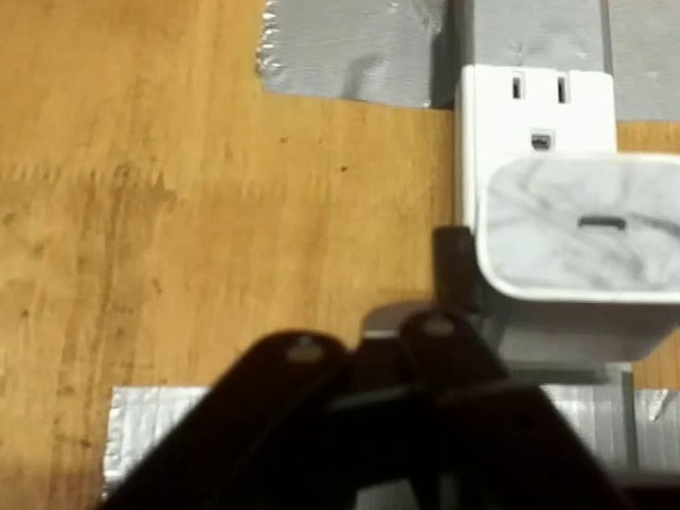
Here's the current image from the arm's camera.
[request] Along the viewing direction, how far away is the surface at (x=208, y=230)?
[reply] 0.253 meters
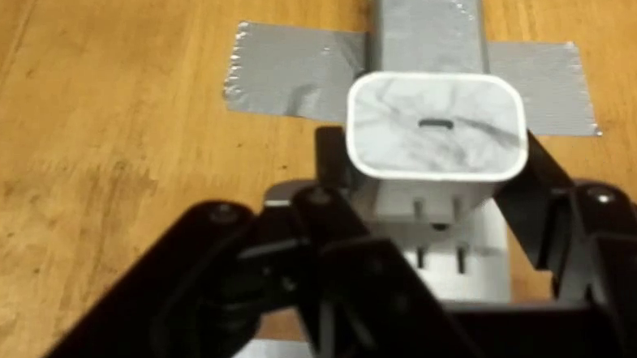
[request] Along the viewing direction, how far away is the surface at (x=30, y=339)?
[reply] 0.211 meters
